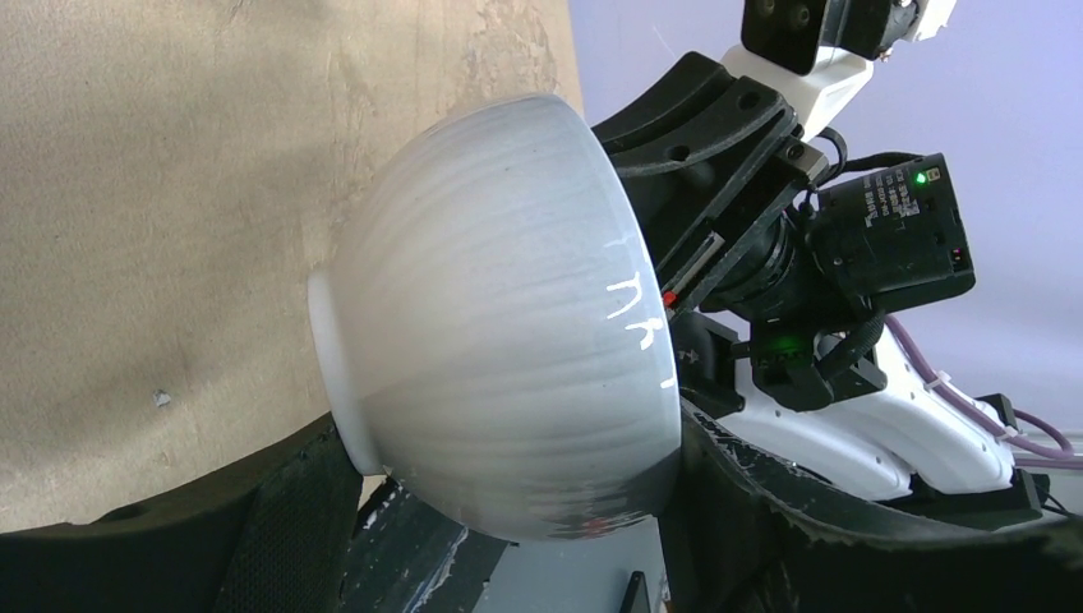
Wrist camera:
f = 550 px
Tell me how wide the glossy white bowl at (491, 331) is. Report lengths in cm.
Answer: About 6.8 cm.
